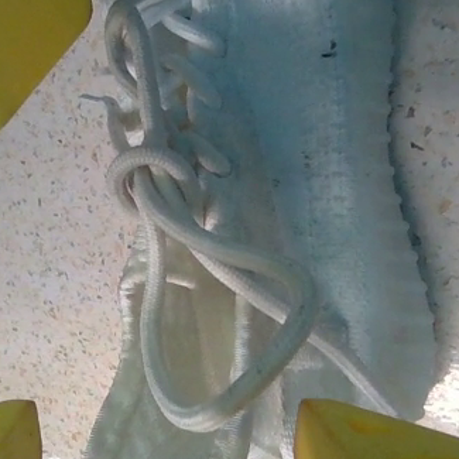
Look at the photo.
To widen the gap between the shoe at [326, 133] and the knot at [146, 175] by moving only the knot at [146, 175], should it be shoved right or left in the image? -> left
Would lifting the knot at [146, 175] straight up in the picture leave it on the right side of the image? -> no
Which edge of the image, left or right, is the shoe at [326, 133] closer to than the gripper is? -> right
